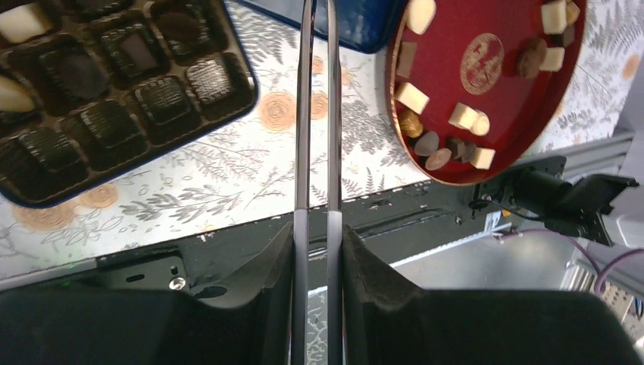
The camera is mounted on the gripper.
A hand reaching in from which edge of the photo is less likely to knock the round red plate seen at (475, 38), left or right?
Left.
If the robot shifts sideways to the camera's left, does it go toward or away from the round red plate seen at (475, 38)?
Away from.
